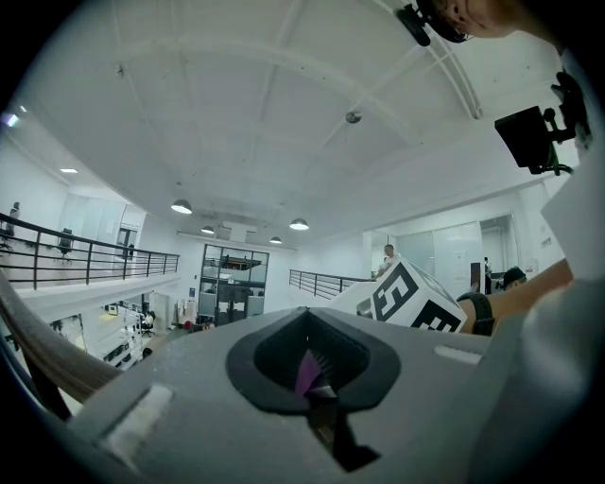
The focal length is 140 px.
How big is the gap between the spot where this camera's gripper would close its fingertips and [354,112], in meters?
1.891

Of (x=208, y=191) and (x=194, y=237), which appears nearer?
(x=208, y=191)

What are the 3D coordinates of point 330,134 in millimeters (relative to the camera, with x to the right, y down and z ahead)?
(499, -1984, 2355)

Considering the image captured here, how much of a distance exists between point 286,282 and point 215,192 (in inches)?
214.19

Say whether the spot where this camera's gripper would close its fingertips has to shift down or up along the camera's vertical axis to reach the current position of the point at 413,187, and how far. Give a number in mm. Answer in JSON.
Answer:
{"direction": "up", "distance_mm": 946}

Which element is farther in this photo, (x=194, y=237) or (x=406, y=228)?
(x=194, y=237)

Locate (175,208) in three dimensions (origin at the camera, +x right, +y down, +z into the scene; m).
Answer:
(-2.899, -0.673, 2.533)

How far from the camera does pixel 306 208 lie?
5.001 meters

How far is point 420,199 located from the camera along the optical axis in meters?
1.949

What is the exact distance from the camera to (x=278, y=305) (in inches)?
275.51

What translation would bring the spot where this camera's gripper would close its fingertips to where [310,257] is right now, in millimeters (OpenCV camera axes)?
(262, 778, 5970)

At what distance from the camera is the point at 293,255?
7.784 metres

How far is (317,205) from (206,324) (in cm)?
741.7

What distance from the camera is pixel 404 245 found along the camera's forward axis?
12.548 feet

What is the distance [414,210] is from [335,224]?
92.93 inches

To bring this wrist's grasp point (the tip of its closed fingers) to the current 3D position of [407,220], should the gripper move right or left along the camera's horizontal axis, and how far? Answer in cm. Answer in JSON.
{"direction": "right", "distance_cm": 186.7}

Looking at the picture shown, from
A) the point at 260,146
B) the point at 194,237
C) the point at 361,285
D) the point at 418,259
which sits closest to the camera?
the point at 361,285

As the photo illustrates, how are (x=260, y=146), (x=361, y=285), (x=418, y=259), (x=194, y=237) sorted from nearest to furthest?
(x=361, y=285) < (x=260, y=146) < (x=418, y=259) < (x=194, y=237)

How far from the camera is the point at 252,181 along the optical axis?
373.4cm

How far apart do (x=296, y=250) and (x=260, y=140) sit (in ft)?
18.846

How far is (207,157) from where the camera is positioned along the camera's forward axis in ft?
9.159

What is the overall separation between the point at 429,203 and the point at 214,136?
13.722ft

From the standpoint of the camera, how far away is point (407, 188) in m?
2.177

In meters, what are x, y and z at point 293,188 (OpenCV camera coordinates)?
(-0.315, -1.460, 4.039)

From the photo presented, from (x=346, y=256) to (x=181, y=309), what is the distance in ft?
24.582

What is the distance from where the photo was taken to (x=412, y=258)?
3.501m

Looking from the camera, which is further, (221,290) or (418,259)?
(221,290)
